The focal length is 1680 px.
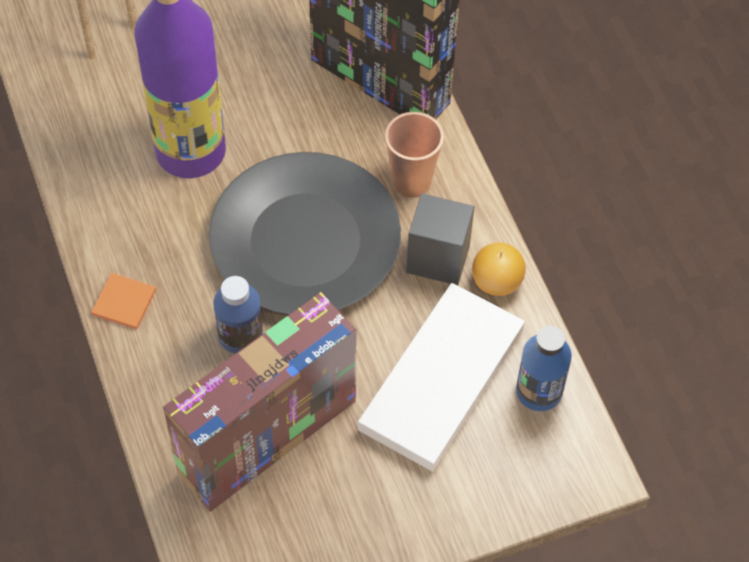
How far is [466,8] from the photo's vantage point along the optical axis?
321.1 cm

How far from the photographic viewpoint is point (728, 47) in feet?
10.41

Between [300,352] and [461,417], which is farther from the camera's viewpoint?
[461,417]

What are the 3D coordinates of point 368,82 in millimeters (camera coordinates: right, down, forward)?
(-8, -249, 2098)

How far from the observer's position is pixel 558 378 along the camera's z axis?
6.028ft

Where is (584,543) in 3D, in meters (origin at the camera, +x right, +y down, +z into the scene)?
(0.334, 0.417, 2.665)

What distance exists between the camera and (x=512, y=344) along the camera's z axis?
193.2 centimetres

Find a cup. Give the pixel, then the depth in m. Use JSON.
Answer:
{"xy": [413, 152], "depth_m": 2.045}

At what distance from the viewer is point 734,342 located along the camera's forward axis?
285.1cm

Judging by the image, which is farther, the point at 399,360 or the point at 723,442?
the point at 723,442

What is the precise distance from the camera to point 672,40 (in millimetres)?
3178

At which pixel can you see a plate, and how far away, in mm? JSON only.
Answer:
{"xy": [306, 230], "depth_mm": 2014}

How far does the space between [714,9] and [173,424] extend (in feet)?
6.08

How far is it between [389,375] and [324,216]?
0.781 ft

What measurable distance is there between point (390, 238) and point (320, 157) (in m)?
0.14

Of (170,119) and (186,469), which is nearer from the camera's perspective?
(186,469)

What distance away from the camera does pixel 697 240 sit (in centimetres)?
295.4

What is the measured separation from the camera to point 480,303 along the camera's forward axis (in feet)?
6.38

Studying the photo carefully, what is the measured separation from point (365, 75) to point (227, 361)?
512mm
